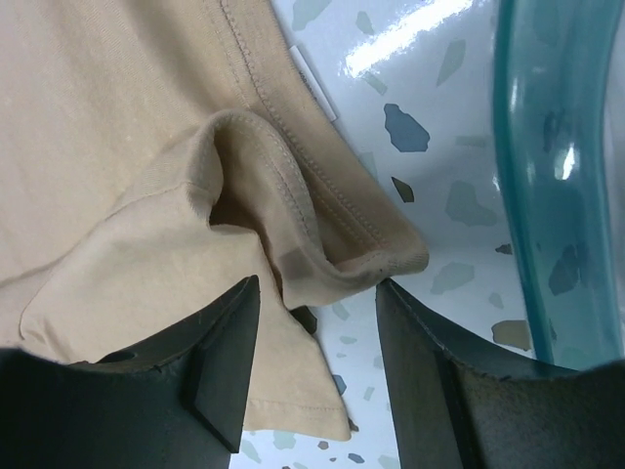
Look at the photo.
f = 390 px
Q: Suppose a fan blew on the cloth at x=174, y=165 from the side that faces away from the centre of the picture. Which way would it get pushed, right or left?
A: right
Q: The cloth at x=174, y=165 would fall on which page of a book spread, left or right, if the image is printed as-is?
A: left
